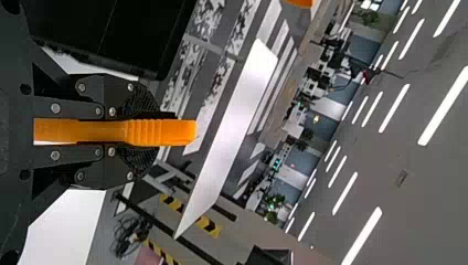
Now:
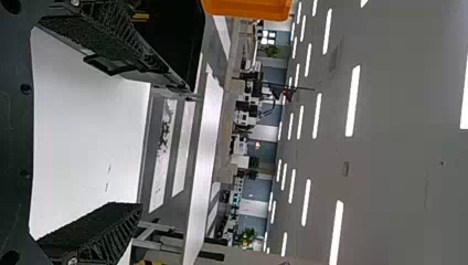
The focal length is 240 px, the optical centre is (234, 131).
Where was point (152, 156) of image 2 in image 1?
[198, 103]
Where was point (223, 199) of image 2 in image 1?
[264, 159]
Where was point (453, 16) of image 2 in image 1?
out of view
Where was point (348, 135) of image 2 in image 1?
[421, 143]
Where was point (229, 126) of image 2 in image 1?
[291, 91]
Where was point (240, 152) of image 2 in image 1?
[295, 121]
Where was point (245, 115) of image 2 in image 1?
[313, 84]
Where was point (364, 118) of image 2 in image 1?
[451, 131]
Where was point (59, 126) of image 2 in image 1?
out of view
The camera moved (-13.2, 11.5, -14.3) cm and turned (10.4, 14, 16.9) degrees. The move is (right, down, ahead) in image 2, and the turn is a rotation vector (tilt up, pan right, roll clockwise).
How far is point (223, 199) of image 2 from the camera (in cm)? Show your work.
Match in image 1: (264, 159)
Lens distortion: small
With the camera's turn undone = (264, 159) rotated by (-10.4, -14, -16.9) degrees = (219, 202)
Shift in x = 219 - 223 = -4 px, too small to triangulate
Depth by eye: about 1120.7 cm
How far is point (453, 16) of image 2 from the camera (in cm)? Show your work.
Match in image 1: out of view, so can't triangulate
Depth by eye: about 225.2 cm
